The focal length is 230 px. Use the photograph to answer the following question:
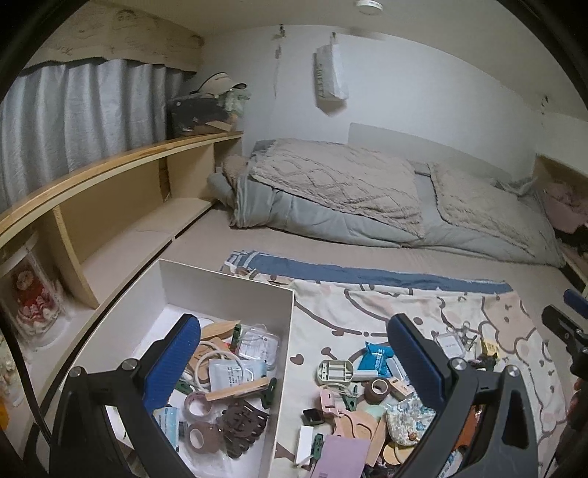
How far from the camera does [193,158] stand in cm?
83.7

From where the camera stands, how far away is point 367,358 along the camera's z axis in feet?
1.212

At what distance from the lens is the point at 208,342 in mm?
343

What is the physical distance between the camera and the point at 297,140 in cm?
97.7

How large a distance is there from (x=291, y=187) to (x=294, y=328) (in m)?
0.498

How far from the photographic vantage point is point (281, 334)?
408 millimetres

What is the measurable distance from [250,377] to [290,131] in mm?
1102

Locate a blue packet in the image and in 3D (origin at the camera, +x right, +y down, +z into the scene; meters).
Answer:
[379, 359], at (0.161, 0.196, 0.362)

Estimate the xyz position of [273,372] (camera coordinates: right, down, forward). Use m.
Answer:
(-0.029, 0.197, 0.335)

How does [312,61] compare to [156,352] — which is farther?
[312,61]

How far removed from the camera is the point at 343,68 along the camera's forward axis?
2.542 feet

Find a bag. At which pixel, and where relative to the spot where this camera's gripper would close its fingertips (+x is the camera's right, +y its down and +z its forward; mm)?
(331, 74), offset (178, -838, 644)

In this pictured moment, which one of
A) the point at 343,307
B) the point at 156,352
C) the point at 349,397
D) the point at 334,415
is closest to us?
the point at 156,352

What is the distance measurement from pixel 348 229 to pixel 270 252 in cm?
28.8

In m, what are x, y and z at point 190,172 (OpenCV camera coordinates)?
(-0.439, -0.348, 0.874)

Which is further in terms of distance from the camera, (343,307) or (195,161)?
(195,161)

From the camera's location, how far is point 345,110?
0.948m

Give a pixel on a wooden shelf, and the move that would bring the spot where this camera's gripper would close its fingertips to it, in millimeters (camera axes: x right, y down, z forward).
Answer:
[121, 162], offset (-390, -242, 250)

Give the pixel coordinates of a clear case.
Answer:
(31,294)

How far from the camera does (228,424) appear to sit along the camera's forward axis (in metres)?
0.218

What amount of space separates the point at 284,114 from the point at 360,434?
1.241 meters

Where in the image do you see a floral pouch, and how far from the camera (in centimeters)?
[408,419], 23.7 centimeters

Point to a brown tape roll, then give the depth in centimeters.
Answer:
(379, 388), 30.9 centimeters
